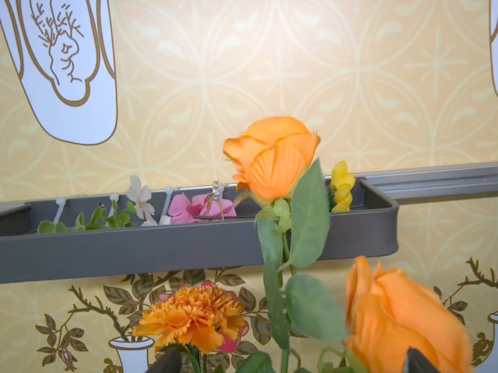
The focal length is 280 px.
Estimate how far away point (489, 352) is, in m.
0.431
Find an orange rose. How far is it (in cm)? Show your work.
Position in the image: (398, 317)
Endpoints: (364, 364), (438, 299)
Span in pixels = √((438 - 364)² + (364 - 299)²) = 98 px
Actual span ≈ 4.5 cm
Distance = focal length × actual span / span in pixels = 280 × 4.5 / 98 = 12.9 cm
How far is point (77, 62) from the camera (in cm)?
33.5
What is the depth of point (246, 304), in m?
0.408
